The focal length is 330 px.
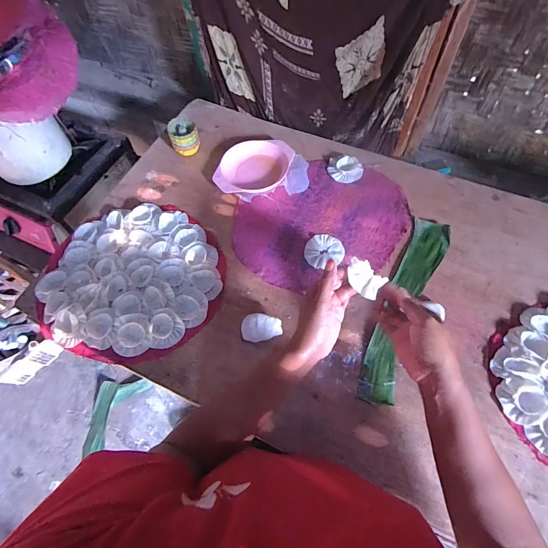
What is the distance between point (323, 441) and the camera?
1.711 ft

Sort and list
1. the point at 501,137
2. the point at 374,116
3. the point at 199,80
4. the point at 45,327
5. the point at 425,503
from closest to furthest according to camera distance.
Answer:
the point at 425,503, the point at 45,327, the point at 374,116, the point at 501,137, the point at 199,80

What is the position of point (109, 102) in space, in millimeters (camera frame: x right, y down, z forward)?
(-578, -603, 1171)

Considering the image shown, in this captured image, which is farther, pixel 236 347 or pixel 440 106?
pixel 440 106

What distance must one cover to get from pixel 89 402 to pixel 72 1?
5.007ft

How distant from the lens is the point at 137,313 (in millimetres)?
596

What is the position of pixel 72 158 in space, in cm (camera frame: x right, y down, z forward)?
(-56.3, -32.3, 93.0)

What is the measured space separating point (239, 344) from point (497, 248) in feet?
1.73

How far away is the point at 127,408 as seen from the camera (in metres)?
1.43

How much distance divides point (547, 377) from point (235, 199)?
0.64 meters

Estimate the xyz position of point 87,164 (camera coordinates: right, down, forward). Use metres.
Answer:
(-0.507, -0.298, 0.905)

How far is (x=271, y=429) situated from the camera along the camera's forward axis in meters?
0.53

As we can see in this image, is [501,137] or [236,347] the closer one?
[236,347]

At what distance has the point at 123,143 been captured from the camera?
0.94 meters

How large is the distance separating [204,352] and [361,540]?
1.228 feet

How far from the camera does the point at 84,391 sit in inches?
59.52

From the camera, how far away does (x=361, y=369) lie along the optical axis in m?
0.56

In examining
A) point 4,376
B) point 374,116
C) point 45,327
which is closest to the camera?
point 45,327

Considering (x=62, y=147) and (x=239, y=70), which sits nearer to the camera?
(x=239, y=70)

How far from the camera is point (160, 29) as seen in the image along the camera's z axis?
979 millimetres

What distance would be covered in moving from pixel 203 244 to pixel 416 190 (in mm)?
461

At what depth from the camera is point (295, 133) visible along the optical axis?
83.2cm

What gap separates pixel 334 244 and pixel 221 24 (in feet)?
1.71
